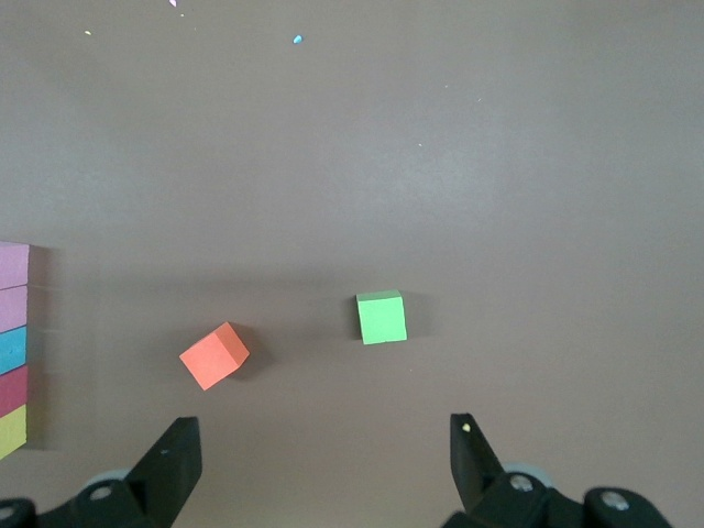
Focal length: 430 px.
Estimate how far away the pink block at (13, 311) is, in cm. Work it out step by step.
Real span ~ 5.8 cm
Edges: (13, 288), (13, 328)
Span in the image = 328 - 288 = 40 px
Distance = focal length * real span / span in the image = 430 * 5.8 / 40 = 62.4 cm
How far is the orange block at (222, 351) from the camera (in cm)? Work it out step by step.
Real span ~ 7.7 cm
Edges: (192, 373), (239, 339)
Span in the image = sqrt((239 - 192)**2 + (373 - 339)**2) = 58 px
Distance = focal length * real span / span in the image = 430 * 7.7 / 58 = 57.1 cm
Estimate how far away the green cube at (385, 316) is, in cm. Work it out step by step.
Real span ~ 5.8 cm
Edges: (360, 320), (404, 314)
Span in the image = sqrt((404 - 360)**2 + (320 - 314)**2) = 44 px
Distance = focal length * real span / span in the image = 430 * 5.8 / 44 = 56.7 cm
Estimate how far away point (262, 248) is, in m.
0.61
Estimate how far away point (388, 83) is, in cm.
58.3
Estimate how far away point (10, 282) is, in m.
0.59
